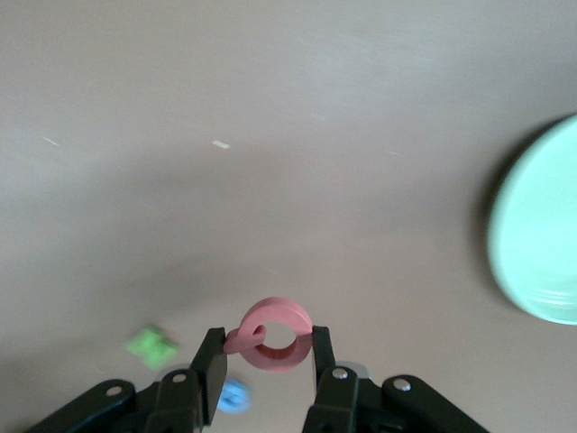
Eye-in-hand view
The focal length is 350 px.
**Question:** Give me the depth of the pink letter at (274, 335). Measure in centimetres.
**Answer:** 33.6 centimetres

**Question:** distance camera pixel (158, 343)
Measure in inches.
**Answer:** 12.8 inches

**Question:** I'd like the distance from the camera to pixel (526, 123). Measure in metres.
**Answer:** 0.298 metres

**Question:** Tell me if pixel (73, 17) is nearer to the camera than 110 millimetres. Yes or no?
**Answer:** no

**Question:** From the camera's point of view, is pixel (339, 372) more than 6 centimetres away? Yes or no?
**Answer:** yes

